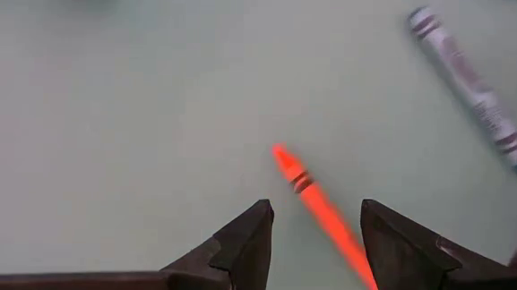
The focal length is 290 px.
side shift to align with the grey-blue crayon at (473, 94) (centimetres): right by 7
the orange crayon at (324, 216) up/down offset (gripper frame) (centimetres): down by 1
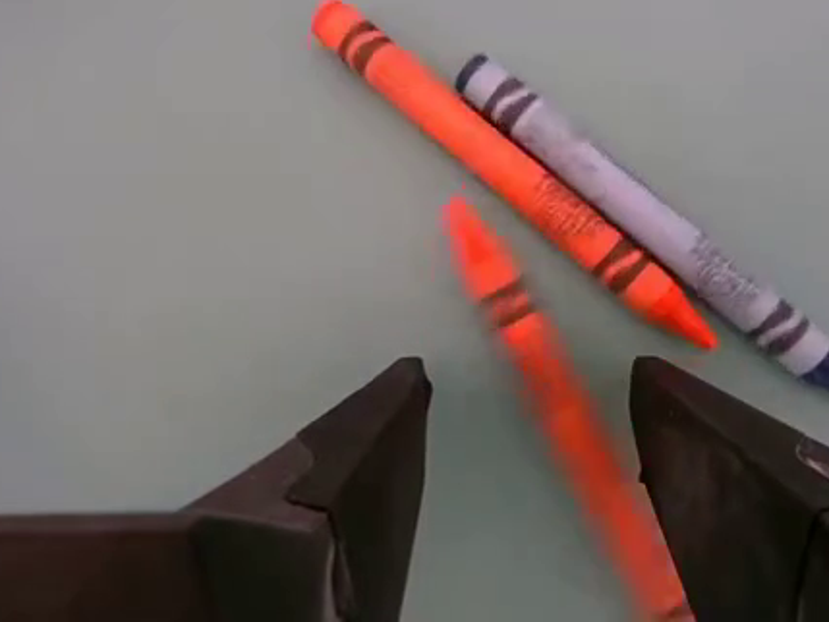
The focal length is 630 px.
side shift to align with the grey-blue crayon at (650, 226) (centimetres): right by 2
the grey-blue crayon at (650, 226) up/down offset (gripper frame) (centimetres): up by 3
